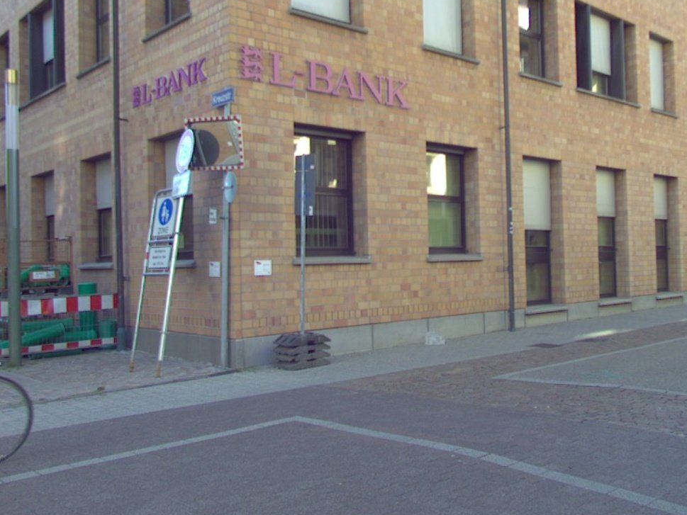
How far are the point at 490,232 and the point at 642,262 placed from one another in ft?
21.0

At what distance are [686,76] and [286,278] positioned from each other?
50.5 feet

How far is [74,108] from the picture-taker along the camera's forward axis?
14320 millimetres

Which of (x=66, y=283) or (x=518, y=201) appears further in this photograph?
(x=518, y=201)

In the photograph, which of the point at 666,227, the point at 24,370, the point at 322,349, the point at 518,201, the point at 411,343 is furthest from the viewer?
the point at 666,227

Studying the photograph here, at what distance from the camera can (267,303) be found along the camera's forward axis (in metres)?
10.3

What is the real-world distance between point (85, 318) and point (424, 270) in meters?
6.00

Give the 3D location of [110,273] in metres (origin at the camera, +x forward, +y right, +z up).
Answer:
(13.04, -4.28, -0.29)

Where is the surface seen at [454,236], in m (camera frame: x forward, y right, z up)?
(14.05, 2.22, 0.39)

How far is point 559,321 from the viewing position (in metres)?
15.4

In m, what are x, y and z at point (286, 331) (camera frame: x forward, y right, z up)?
(10.51, -0.84, -1.06)

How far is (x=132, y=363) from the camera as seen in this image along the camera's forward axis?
36.8ft

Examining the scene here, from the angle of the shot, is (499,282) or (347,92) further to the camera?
(499,282)

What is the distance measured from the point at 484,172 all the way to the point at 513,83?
2.17 m

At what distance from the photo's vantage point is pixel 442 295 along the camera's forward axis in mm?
12853

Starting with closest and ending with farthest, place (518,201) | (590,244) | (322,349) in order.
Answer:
(322,349)
(518,201)
(590,244)

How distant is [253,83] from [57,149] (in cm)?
681

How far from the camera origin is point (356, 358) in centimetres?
1116

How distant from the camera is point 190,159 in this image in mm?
9415

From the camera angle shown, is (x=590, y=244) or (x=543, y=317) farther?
(x=590, y=244)

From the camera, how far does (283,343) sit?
9991mm

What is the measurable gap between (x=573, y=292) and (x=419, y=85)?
6.29 m

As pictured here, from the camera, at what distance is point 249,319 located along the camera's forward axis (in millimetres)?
10083
